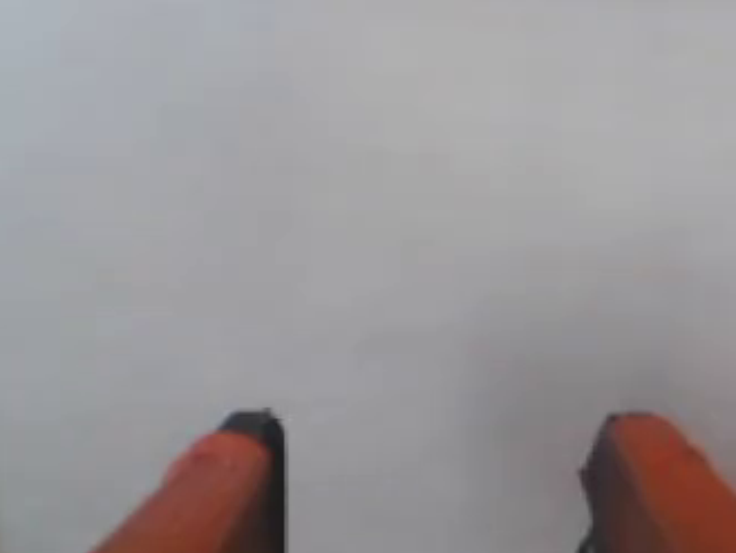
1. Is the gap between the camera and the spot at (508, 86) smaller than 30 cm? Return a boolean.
True
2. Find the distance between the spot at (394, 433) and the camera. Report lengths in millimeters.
It's 173 mm away.
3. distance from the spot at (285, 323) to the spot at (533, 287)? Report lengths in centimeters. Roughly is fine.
approx 4 cm
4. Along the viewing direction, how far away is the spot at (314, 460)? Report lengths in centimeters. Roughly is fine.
The spot at (314, 460) sits about 18 cm away.
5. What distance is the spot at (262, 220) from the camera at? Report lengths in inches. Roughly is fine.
Somewhere near 7 in.
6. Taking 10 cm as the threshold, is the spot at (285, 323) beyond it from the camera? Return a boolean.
True
